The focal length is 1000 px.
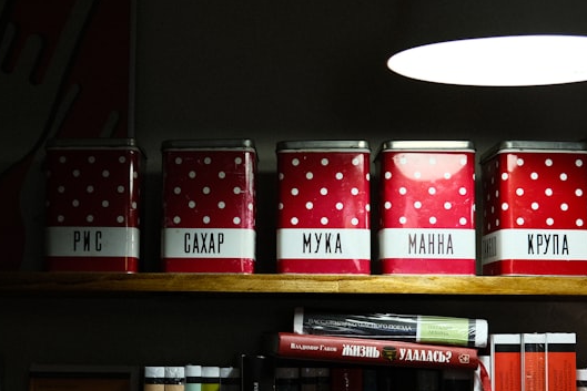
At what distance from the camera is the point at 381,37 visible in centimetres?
186

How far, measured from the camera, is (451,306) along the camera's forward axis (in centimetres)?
182

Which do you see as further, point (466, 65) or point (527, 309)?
point (527, 309)

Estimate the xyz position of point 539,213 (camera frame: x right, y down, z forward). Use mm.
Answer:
(385, 29, 1586)

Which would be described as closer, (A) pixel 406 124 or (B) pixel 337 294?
(B) pixel 337 294

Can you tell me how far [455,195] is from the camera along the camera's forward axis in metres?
1.58

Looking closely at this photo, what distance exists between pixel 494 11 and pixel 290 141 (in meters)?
0.59

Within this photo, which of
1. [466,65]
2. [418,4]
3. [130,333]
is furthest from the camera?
[130,333]

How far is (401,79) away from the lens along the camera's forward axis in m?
1.85

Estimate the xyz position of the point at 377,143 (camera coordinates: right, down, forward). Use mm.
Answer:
(152, -94, 1826)

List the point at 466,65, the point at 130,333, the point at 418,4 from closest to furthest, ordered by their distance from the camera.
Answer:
the point at 418,4, the point at 466,65, the point at 130,333

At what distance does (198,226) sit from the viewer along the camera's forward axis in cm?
156

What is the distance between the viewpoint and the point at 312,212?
1570 millimetres

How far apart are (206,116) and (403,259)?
1.56ft

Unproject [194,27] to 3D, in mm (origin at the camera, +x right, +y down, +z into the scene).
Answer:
(-181, -309, 1833)

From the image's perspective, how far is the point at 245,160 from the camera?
1575 mm

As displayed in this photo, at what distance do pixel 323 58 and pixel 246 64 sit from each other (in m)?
0.14

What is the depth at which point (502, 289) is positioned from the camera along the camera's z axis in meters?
1.52

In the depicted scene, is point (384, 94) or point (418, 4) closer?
point (418, 4)

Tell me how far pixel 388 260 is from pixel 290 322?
28cm

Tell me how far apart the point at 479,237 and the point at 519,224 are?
0.25 m

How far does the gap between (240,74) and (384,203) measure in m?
0.41

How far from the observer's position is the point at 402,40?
4.17ft
